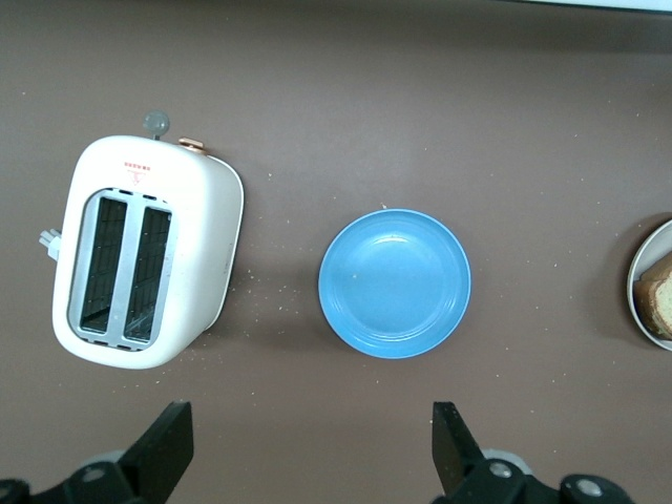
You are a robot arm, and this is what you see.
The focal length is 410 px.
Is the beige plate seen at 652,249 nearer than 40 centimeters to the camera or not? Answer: nope
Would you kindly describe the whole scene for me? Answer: A white toaster with two empty-looking slots stands on the left, and an empty blue plate lies near the middle. On the right, a white dish holding bread is cut off by the edge of the photo. Small crumbs are scattered over the brownish-grey surface, and two dark gripper fingers reach in from the bottom.
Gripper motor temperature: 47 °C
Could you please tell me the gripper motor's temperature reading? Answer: The gripper motor's temperature reads 47 °C.
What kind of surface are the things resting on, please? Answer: A plain brownish-grey surface
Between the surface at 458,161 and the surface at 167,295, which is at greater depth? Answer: surface at 458,161
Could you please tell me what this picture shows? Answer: A white two-slot toaster, a blue plate and a partly visible white dish of bread sit on a surface, with a robot gripper's dark fingers at the bottom edge.
